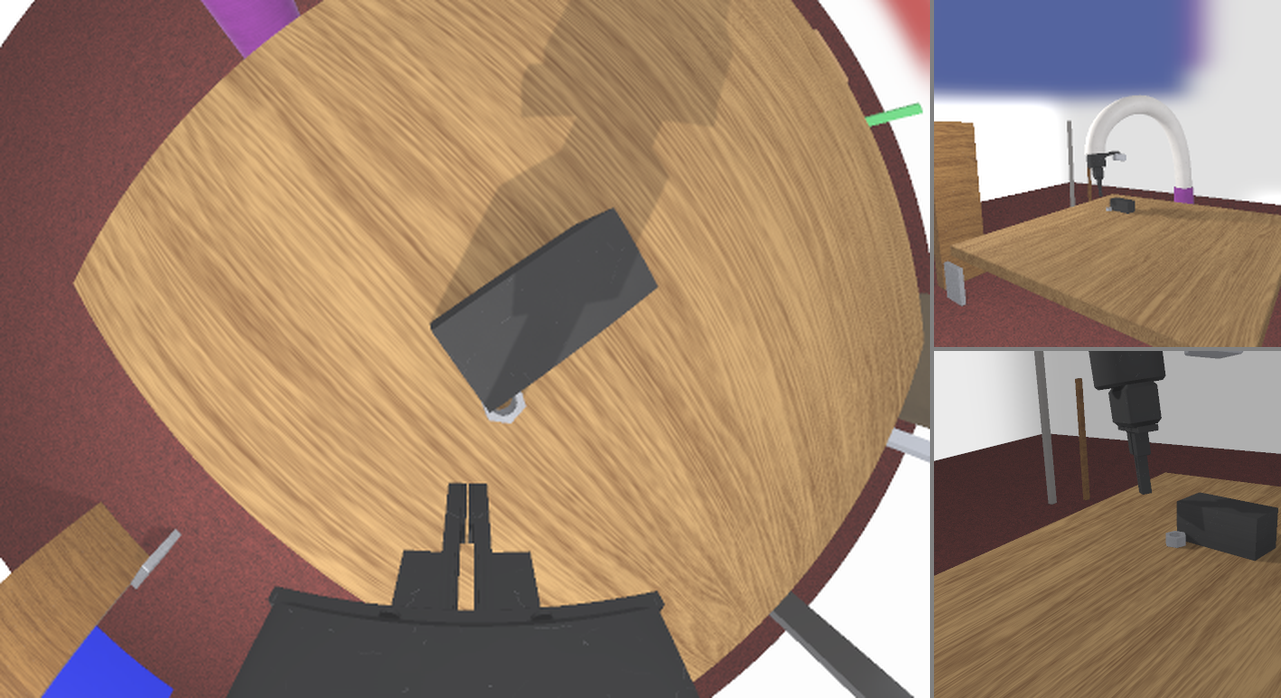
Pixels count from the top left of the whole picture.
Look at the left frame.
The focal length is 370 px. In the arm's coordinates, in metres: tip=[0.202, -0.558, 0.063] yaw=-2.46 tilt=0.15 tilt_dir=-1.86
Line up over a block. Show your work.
Block: pixel (543, 308)
Going straight down, the gripper lands at: (456, 444)
Error right in the image ≈ 0.030 m
Error up in the image ≈ 0.070 m
Image right, in the arm's axes = (cos(yaw), sin(yaw)) = (cos(-2.46), sin(-2.46)) = (-0.777, -0.630)
Image up, in the arm's axes = (-sin(yaw), cos(yaw)) = (0.630, -0.777)
Move = error right × image right + error up × image up = 0.030 × (-0.777, -0.630) + 0.070 × (0.630, -0.777) = (0.021, -0.073) m
New position = tip + move = (0.202, -0.558) + (0.021, -0.073) = (0.223, -0.631) m
Distance to move = √(0.021² + (-0.073)²) = 0.076 m
Lined up to begin with (within 0.02 m)? 0.076 ≥ 0.02, so no
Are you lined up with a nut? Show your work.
Nut: pixel (507, 411)
Going straight down, the gripper lands at: (456, 444)
Error right in the image ≈ 0.024 m
Error up in the image ≈ 0.019 m
Image right, in the arm's axes = (cos(yaw), sin(yaw)) = (cos(-2.46), sin(-2.46)) = (-0.777, -0.630)
Image up, in the arm's axes = (-sin(yaw), cos(yaw)) = (0.630, -0.777)
Move = error right × image right + error up × image up = 0.024 × (-0.777, -0.630) + 0.019 × (0.630, -0.777) = (-0.007, -0.030) m
New position = tip + move = (0.202, -0.558) + (-0.007, -0.030) = (0.195, -0.588) m
Distance to move = √((-0.007)² + (-0.030)²) = 0.031 m
Lined up (within 0.02 m)? 0.031 ≥ 0.02, so no
